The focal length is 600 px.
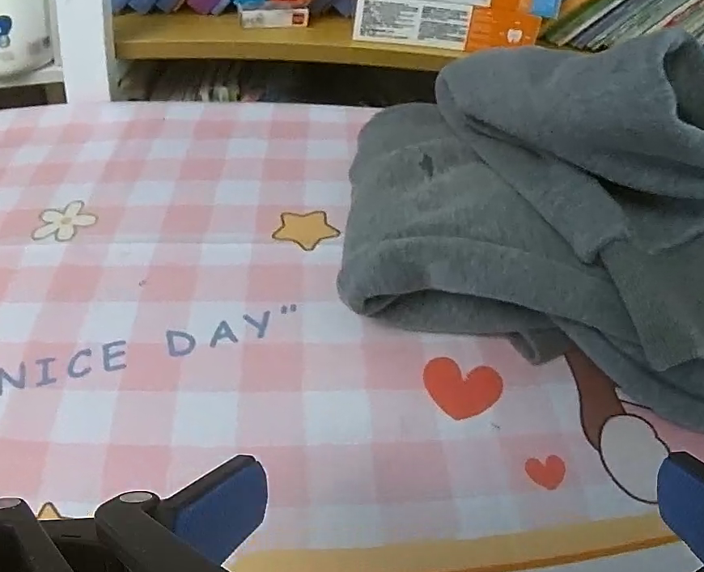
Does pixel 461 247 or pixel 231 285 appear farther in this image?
pixel 231 285

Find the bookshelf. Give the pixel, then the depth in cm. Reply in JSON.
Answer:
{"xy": [274, 41], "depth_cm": 43.1}

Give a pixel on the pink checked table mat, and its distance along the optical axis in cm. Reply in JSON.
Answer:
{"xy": [59, 281], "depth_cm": 28.1}

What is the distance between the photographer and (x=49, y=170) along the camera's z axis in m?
0.35

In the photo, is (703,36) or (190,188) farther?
(703,36)

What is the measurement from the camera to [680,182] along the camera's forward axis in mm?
203

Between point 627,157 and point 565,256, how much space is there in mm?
48

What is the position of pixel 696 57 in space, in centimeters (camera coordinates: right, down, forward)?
(12.4, -8.8, 18.7)

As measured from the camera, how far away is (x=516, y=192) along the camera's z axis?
252 millimetres

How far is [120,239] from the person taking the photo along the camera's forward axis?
308mm

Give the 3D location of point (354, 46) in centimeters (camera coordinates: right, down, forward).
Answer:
(-0.4, -18.0, 43.2)

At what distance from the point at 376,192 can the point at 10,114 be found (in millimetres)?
329

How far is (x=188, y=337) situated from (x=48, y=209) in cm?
14.4

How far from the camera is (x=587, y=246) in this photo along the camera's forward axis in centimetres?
22.3

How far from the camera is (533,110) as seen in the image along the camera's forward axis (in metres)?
0.23

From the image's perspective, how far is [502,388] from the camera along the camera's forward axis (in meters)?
0.25

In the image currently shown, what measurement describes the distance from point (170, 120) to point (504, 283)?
0.29 m

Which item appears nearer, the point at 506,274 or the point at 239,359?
the point at 506,274

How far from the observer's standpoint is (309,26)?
0.46 meters
